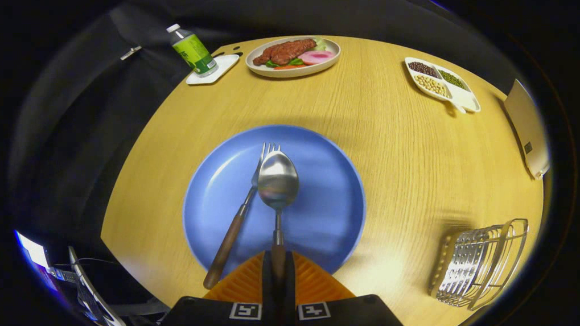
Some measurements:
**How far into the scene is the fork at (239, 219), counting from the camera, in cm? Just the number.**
18.3

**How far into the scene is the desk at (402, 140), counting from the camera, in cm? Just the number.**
21.0

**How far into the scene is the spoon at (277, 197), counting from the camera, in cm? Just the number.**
16.2

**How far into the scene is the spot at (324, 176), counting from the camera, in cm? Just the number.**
20.0

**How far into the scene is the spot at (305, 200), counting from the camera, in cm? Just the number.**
19.2

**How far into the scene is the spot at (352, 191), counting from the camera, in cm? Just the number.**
17.8

